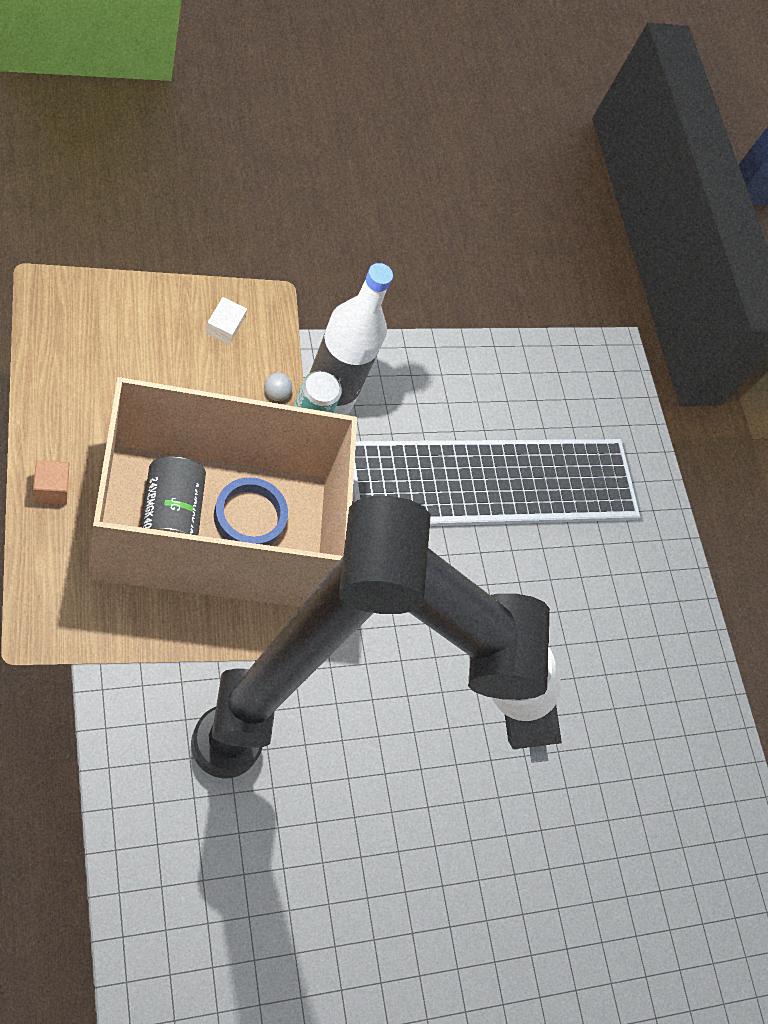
Q: So how far away from us is the can seen at x=174, y=495 in this picture?
1. 0.82 metres
2. 0.45 metres
3. 1.48 metres
4. 0.25 metres
A: 3.
Q: Looking at this photo, what's the depth of the block seen at x=226, y=321?
1. 1.06 metres
2. 1.67 metres
A: 2.
Q: Work out how much farther the spot at x=587, y=204 lies from the camera than the spot at x=397, y=489 does.
1. 1.35 metres
2. 6.49 metres
3. 3.85 metres
4. 2.28 metres
A: 1.
Q: farther from camera: the spot at x=90, y=100 than the keyboard seen at x=501, y=479?
1. Yes
2. No
A: 1.
Q: What depth would a depth sensor at the camera report for the spot at x=321, y=445?
1. 0.37 metres
2. 0.76 metres
3. 3.16 metres
4. 1.55 metres
A: 4.
Q: How far from the camera would you say the spot at x=369, y=97 is?
1. 6.27 metres
2. 2.96 metres
A: 2.
Q: depth from camera for the spot at x=179, y=449
1. 2.23 metres
2. 1.57 metres
A: 2.
